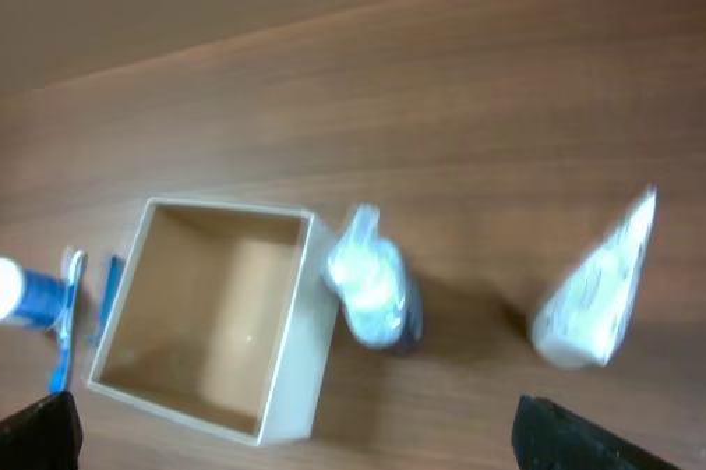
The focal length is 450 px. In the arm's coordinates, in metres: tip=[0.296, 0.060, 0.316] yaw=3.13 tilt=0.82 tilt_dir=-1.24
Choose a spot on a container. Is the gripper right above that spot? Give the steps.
Container: pixel (211, 356)
Going straight down, the gripper lands at: (440, 410)
Error right in the picture ≈ -0.233 m
Error up in the picture ≈ 0.051 m
Picture right, in the arm's axes = (cos(yaw), sin(yaw)) = (cos(3.13), sin(3.13)) = (-1.000, 0.012)
Picture up, in the arm's axes = (-sin(yaw), cos(yaw)) = (-0.012, -1.000)
Move = error right × picture right + error up × picture up = -0.233 × (-1.000, 0.012) + 0.051 × (-0.012, -1.000) = (0.232, -0.054) m
Target = tip + move = (0.296, 0.060) + (0.232, -0.054) = (0.528, 0.006) m
Length of the move = √(0.232² + (-0.054)²) = 0.238 m
Lined up (within 0.02 m)? 0.238 ≥ 0.02, so no
